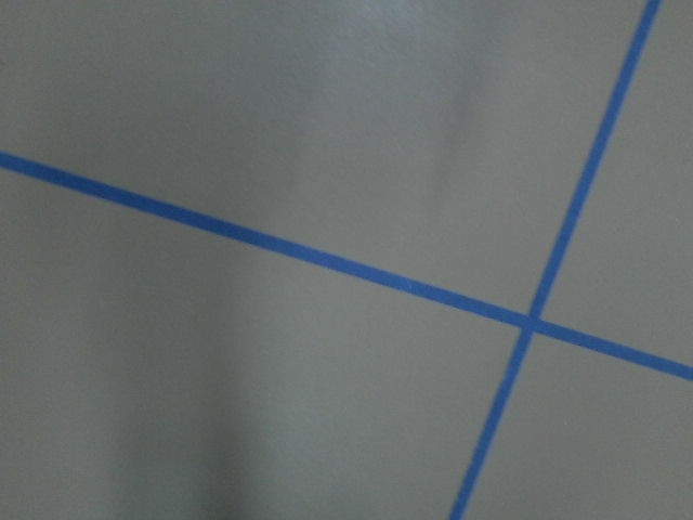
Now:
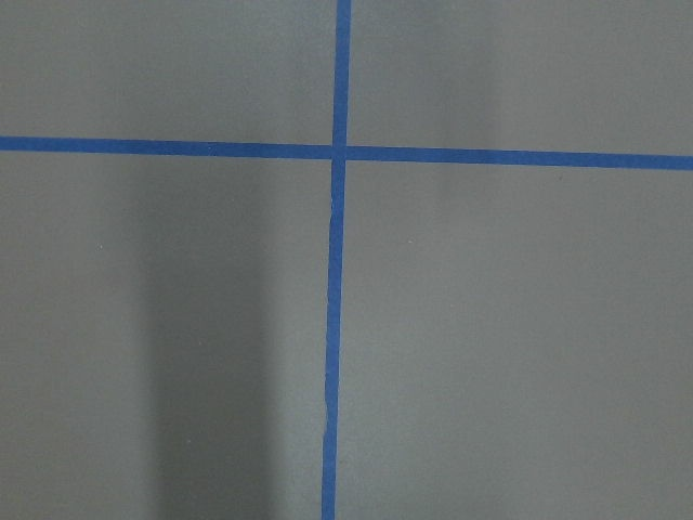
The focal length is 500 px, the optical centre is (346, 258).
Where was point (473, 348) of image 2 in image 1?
out of view
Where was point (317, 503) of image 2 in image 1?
out of view
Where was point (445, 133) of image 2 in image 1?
[631, 333]
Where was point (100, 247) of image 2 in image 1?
[265, 354]
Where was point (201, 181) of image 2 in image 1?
[391, 315]
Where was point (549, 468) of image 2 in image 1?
out of view
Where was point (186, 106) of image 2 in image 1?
[400, 237]
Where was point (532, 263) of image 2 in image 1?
[665, 470]
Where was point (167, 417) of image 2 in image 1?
out of view
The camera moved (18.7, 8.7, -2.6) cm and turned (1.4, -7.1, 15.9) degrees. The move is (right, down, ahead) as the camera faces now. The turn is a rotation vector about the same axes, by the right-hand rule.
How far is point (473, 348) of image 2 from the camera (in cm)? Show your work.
Same point in image 1: out of view, so can't triangulate
Estimated depth: about 37.0 cm
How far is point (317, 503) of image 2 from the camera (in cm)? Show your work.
Same point in image 1: out of view, so can't triangulate
Estimated depth: about 37.7 cm
